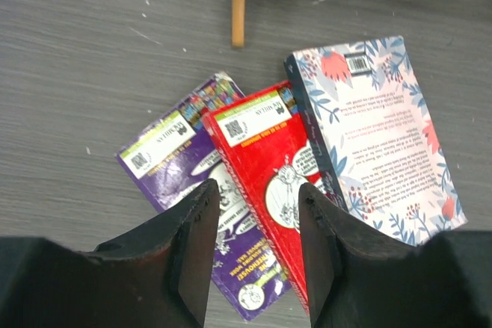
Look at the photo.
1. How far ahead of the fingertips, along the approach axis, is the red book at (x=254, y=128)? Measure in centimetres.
10.7 cm.
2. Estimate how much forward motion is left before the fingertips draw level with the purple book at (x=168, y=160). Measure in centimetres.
10.0 cm.
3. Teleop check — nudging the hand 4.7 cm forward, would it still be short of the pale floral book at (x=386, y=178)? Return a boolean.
True
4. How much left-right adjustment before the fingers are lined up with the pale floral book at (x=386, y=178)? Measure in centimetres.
11.3 cm right.
